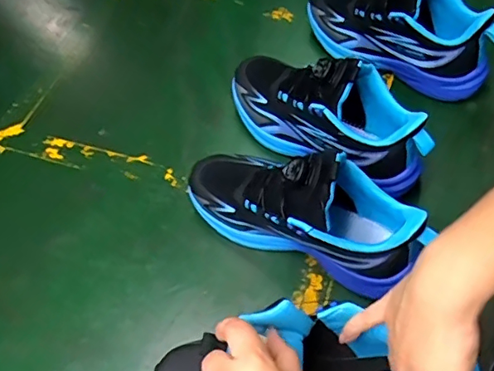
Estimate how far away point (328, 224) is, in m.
0.42
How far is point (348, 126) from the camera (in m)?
0.49
